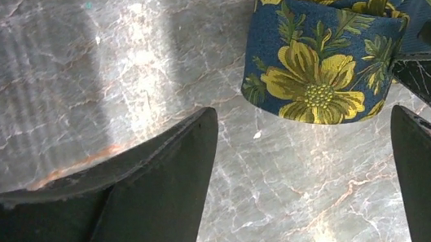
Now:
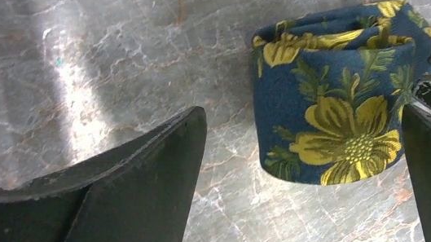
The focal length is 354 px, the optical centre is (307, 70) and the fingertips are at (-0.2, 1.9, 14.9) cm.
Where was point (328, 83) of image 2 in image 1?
[302, 30]
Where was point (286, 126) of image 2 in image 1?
[262, 58]
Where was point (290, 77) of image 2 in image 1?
[273, 17]
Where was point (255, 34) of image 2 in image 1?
out of view
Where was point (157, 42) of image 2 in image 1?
out of view
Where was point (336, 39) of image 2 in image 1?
out of view
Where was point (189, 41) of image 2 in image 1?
out of view
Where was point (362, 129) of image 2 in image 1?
[324, 80]
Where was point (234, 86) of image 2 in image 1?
[237, 33]
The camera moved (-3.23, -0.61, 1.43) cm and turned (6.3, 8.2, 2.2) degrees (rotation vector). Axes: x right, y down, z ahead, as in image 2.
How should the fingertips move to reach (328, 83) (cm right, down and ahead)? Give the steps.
In image 1: (302, 30)
Lens distortion: small
With the camera's turn undone = (302, 30) rotated by (-6.3, -8.2, -2.2) degrees = (250, 70)
Parallax in x = 250 - 328 = -78 px
Pixels from centre = 250 - 307 = -57 px
Depth = (focal length · move right - pixels from centre · move ahead) / parallax = (354 · (-3.23) - (-57) · 1.43) / (-78) = (-1143.42 - (-81.51)) / (-78) = -1061.91 / (-78) = 13.6 cm
Right of the camera = (x - centre x) · depth / focal length = (328 - 307) · 13.6 / 354 = 0.8 cm
Down from the camera = (y - centre y) · depth / focal length = (83 - 70) · 13.6 / 354 = 0.5 cm
From the fingertips = (right, down, depth) - fingertips = (0.8, 0.5, 13.6) - (-0.2, 1.9, 14.9) = (1.0, -1.4, -1.3) cm
Would closing now pinch that exact spot? no
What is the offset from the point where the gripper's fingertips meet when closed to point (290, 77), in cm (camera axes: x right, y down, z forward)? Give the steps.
In image 1: (273, 17)
Lens distortion: small
With the camera's turn undone = (273, 17) rotated by (-6.3, -8.2, -2.2) degrees = (220, 58)
Parallax in x = 220 - 290 = -70 px
Pixels from centre = 220 - 307 = -87 px
Depth = (focal length · move right - pixels from centre · move ahead) / parallax = (354 · (-3.23) - (-87) · 1.43) / (-70) = (-1143.42 - (-124.41)) / (-70) = -1019.01 / (-70) = 14.6 cm
Right of the camera = (x - centre x) · depth / focal length = (290 - 307) · 14.6 / 354 = -0.7 cm
Down from the camera = (y - centre y) · depth / focal length = (77 - 70) · 14.6 / 354 = 0.3 cm
From the fingertips = (right, down, depth) - fingertips = (-0.7, 0.3, 14.6) - (-0.2, 1.9, 14.9) = (-0.5, -1.6, -0.3) cm
Would closing now pinch that exact spot? maybe
